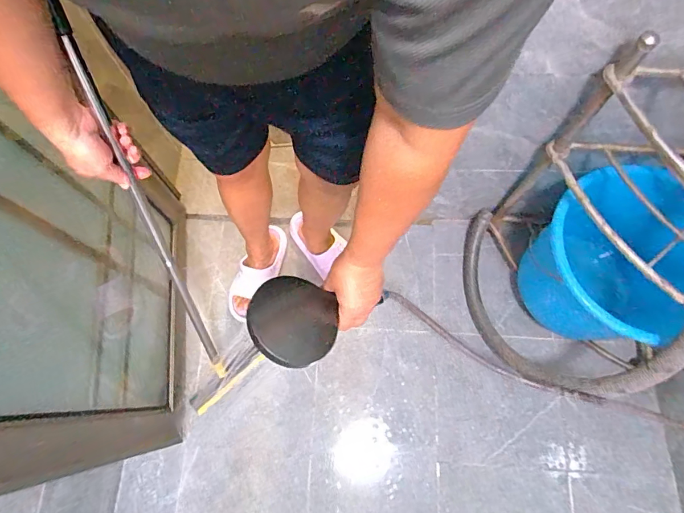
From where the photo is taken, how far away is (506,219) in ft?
3.509

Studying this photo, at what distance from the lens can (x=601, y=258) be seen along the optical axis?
0.776m

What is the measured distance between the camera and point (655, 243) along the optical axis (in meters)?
0.765

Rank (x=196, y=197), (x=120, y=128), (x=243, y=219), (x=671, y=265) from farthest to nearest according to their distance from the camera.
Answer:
1. (x=196, y=197)
2. (x=243, y=219)
3. (x=671, y=265)
4. (x=120, y=128)

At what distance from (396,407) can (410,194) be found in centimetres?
80.2

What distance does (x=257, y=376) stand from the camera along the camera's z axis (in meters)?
1.076

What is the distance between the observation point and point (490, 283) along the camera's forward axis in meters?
1.136

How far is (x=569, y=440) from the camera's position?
1.045 m

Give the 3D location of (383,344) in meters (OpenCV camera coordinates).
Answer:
(0.105, 0.226, 1.111)

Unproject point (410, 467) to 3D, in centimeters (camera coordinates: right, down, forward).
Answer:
(16.1, 49.7, 103.4)

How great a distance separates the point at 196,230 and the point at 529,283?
912 mm

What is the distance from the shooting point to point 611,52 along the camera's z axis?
593mm

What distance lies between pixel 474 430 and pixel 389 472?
227 millimetres

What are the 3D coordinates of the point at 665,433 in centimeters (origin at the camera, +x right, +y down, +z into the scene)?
(75.8, 41.2, 103.2)

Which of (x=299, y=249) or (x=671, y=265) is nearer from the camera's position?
(x=671, y=265)

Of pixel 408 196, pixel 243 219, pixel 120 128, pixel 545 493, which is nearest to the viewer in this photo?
pixel 408 196

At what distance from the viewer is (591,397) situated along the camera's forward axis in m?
0.819

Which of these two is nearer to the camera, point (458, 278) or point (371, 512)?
point (371, 512)

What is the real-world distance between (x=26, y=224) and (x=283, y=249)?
0.661 metres

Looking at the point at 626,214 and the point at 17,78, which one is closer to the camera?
the point at 17,78

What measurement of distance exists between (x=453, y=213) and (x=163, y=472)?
963 millimetres

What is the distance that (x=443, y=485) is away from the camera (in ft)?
3.380

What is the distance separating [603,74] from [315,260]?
77.6 cm
